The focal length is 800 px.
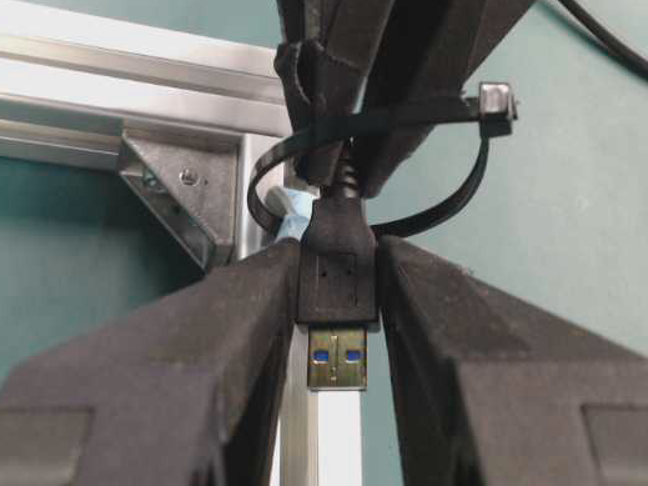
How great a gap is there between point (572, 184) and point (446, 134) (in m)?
0.048

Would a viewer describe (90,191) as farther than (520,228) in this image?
No

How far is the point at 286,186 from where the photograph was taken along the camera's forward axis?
202 millimetres

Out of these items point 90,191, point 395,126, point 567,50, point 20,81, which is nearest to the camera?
point 395,126

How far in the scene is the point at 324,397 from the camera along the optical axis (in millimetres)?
178

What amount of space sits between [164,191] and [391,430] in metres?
0.089

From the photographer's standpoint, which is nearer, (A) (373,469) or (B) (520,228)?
(A) (373,469)

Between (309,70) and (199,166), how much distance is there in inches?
2.47

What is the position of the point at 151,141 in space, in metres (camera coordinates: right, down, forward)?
(-0.045, -0.026, 0.205)

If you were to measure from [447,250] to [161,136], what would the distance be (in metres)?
0.096

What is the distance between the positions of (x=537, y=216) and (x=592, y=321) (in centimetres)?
16.1

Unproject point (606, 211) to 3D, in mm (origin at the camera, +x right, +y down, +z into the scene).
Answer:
(98, -11, 276)

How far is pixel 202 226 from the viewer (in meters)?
0.198

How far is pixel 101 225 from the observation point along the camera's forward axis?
0.218 m

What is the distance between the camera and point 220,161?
20.8cm

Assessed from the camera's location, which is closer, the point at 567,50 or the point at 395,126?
the point at 395,126

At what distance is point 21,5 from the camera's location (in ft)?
0.675

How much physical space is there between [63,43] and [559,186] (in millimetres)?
168

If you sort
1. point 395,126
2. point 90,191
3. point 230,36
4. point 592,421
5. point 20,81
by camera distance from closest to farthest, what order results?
point 592,421 → point 395,126 → point 20,81 → point 90,191 → point 230,36

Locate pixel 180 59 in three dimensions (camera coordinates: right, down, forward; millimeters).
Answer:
(-39, -50, 214)

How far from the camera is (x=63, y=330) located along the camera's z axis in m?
0.112

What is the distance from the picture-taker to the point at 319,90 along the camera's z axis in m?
0.151

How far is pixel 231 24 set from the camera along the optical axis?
26.2cm
